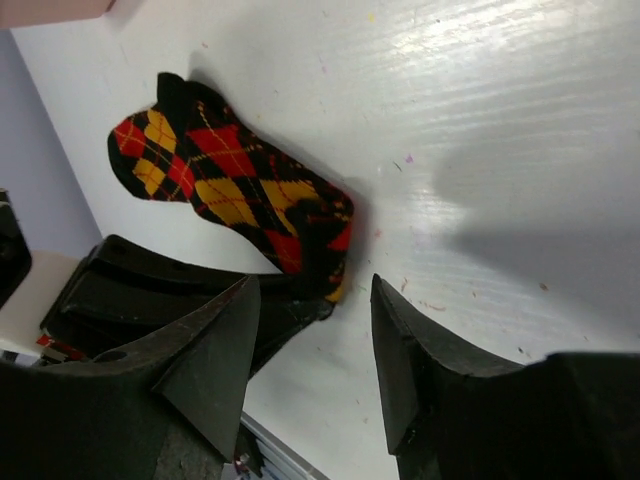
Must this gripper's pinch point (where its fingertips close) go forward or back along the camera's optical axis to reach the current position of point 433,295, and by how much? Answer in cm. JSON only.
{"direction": "forward", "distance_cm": 2.5}

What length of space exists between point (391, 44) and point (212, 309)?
11.0cm

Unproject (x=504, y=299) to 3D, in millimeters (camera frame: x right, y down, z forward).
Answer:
(67, 24, 149)

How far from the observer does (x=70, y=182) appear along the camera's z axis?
0.64 metres

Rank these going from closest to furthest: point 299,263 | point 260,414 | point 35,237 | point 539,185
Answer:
point 539,185
point 299,263
point 260,414
point 35,237

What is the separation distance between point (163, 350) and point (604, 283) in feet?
0.42

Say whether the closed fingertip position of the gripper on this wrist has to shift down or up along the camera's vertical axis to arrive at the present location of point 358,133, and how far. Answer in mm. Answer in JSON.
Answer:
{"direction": "up", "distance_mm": 63}

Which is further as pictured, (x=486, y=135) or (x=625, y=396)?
(x=486, y=135)

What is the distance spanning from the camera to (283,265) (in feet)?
0.77

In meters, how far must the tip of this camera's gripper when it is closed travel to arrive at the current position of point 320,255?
0.04

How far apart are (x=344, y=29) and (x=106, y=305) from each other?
6.27 inches

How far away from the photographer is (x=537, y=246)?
13.2 centimetres

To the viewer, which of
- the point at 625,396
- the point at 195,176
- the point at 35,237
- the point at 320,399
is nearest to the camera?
the point at 625,396

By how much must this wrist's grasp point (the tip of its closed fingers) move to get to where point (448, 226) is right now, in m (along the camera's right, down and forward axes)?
(0.053, -0.023, 0.005)

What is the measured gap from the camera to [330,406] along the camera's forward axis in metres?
0.29

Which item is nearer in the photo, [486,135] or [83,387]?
[83,387]

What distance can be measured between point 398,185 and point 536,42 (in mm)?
71

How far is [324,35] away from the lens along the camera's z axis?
161mm

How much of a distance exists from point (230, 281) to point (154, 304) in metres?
0.04

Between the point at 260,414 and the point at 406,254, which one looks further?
the point at 260,414

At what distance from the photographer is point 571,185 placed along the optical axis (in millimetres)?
117

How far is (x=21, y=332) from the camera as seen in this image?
0.571ft

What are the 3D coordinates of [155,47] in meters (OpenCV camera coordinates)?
(-0.118, -0.130, 0.267)

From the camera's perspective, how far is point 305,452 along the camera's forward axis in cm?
36.9

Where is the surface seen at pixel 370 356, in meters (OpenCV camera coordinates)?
(0.025, 0.069, 0.229)

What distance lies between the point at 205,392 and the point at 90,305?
4.74 inches

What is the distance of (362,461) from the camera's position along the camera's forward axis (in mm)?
290
